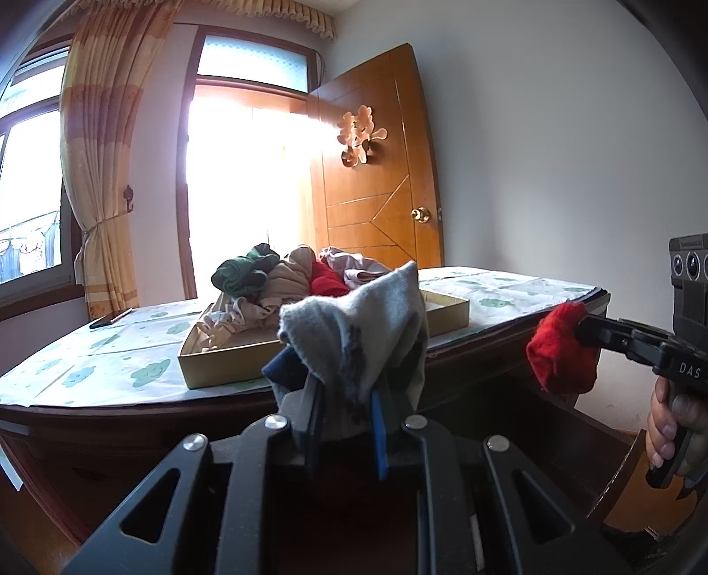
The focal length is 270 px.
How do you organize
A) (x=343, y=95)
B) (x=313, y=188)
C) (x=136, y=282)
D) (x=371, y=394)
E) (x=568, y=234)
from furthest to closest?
(x=313, y=188) → (x=343, y=95) → (x=136, y=282) → (x=568, y=234) → (x=371, y=394)

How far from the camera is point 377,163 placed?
1.06m

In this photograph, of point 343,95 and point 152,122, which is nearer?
point 152,122

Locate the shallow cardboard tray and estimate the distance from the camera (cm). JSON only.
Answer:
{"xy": [236, 362], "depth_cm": 18.7}

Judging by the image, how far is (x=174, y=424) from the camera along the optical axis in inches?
5.97

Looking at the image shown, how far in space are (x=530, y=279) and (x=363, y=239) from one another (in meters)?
0.81

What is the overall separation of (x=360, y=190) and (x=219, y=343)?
1.06m

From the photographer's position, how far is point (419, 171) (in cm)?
94.4

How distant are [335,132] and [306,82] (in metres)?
0.70

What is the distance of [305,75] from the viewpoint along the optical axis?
136.6 cm

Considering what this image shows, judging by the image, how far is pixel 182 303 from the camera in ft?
1.80

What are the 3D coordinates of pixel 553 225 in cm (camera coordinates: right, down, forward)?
(69.5, -25.9, 68.0)

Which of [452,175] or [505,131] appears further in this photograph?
[452,175]

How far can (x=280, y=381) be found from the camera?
105mm

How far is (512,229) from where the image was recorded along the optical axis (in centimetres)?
79.6

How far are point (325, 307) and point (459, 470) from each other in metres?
0.07

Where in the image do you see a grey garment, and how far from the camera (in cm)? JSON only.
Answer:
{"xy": [354, 327], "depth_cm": 9.5}

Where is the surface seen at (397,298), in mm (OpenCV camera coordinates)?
(20, -1, 103)

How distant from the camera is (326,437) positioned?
0.09 m

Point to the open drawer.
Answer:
(571,446)
